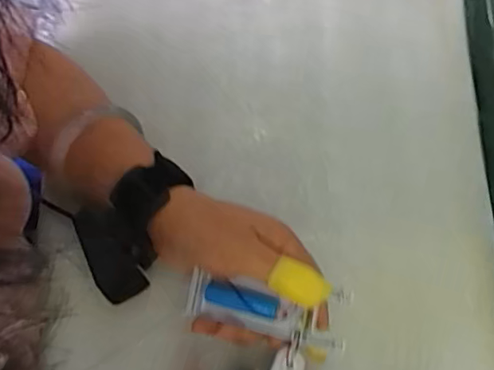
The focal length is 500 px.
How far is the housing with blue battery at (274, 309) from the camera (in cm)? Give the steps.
Edges: (187, 298), (343, 342)
Physical size ≈ 10.4 cm
Size in pixels = √((343 - 187)² + (342 - 298)²) = 162 px
Distance = focal length × physical size / size in pixels = 500 × 10.4 / 162 = 32.1 cm
